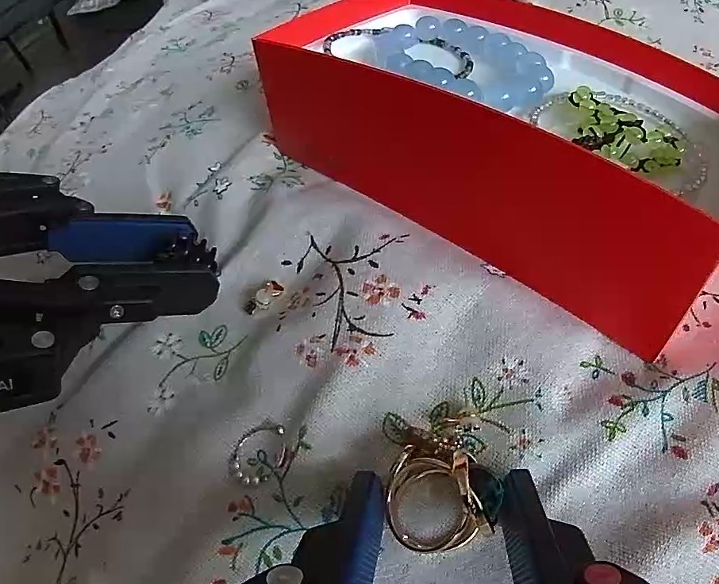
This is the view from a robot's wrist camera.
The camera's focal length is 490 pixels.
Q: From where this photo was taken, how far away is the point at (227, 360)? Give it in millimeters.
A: 152 mm.
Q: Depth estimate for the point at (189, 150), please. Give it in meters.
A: 0.226 m.
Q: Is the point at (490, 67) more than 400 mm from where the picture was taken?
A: No.
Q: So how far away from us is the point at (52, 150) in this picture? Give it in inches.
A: 11.5 in.
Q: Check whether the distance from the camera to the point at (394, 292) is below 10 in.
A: Yes.
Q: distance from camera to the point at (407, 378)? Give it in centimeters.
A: 13.6 cm.
